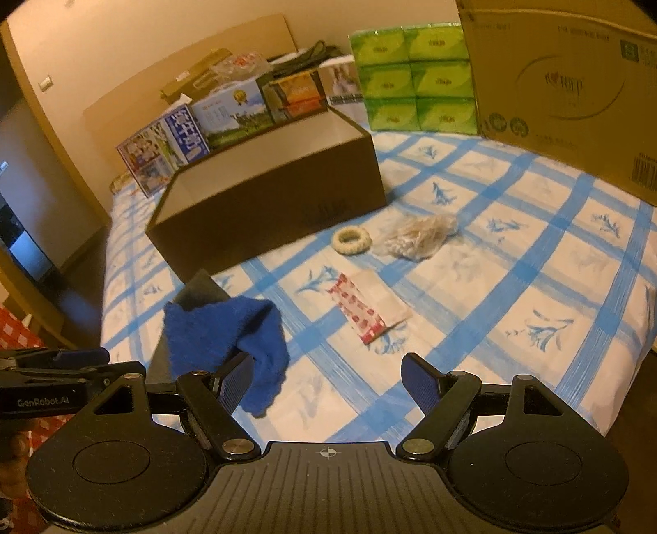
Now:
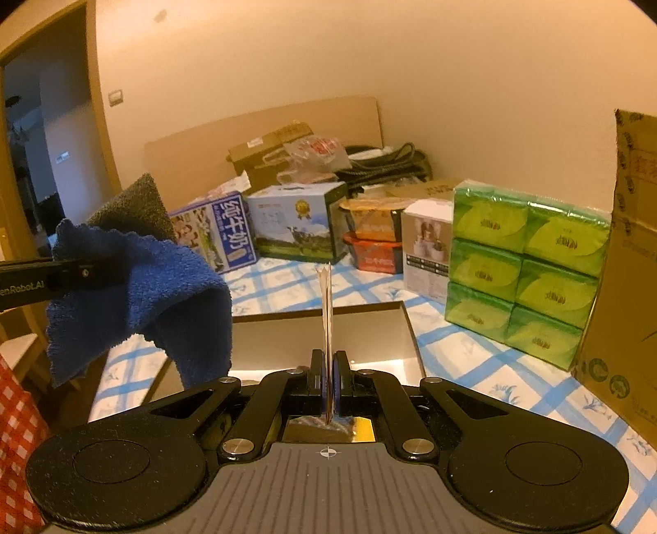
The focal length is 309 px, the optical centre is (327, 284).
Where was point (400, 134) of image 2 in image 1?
[311, 38]
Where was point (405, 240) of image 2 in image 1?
[325, 88]
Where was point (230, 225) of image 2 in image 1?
[183, 130]
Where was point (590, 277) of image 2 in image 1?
[462, 60]
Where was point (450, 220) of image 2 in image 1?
[352, 59]
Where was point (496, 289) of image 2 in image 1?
[399, 91]
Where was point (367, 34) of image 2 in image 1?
out of view
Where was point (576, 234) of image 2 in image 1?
[441, 35]
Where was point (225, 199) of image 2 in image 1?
[174, 111]
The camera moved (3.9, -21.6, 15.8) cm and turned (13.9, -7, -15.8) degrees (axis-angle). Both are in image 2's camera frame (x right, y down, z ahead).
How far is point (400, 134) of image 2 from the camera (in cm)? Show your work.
In image 1: (311, 38)
Lens distortion: too large to triangulate
Depth ≈ 148.5 cm
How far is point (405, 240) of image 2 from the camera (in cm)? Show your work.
In image 1: (325, 88)
Lens distortion: too large to triangulate
Depth ≈ 60.9 cm
